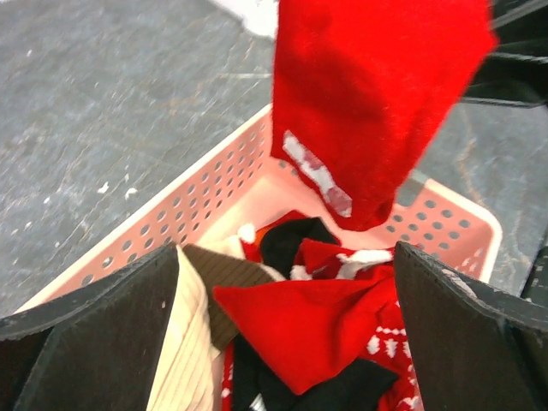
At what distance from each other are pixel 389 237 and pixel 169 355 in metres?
0.21

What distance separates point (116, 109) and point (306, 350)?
32.5 cm

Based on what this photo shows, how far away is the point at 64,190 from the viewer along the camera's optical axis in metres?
0.34

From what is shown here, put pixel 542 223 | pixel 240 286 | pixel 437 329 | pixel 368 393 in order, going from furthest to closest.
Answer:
pixel 542 223 → pixel 240 286 → pixel 368 393 → pixel 437 329

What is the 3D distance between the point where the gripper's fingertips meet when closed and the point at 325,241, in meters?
0.17

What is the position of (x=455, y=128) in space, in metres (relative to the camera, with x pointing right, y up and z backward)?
(0.234, 0.099, -0.467)

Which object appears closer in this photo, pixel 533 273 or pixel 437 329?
pixel 437 329

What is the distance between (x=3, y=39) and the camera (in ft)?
1.49

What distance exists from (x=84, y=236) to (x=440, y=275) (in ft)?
0.96

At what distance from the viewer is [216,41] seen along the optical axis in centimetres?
51.2

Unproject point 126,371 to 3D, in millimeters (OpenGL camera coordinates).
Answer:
(-40, -45, -102)

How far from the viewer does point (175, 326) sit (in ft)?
0.83

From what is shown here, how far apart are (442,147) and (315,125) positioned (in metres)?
0.34

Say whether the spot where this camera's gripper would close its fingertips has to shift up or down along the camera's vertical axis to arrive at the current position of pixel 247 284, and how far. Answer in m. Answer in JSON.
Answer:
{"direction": "down", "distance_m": 0.038}

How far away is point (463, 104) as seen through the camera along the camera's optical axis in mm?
504

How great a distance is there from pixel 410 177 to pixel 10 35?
19.59 inches

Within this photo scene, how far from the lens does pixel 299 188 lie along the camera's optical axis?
14.25 inches

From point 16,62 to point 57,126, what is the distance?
12.4 cm

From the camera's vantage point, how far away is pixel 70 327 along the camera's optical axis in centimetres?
7.7

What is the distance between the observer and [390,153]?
132mm

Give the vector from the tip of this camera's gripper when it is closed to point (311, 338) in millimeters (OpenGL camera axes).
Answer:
(19, -66, -87)

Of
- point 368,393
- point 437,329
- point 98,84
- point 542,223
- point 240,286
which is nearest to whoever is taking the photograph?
point 437,329

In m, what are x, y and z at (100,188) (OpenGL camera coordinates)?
(-0.158, 0.015, -0.344)

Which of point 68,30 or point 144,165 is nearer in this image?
point 144,165

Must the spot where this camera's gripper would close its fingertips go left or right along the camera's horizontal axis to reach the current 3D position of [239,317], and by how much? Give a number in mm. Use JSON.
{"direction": "left", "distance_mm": 26}

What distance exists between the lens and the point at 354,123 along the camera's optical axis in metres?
0.14

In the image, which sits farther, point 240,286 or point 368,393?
point 240,286
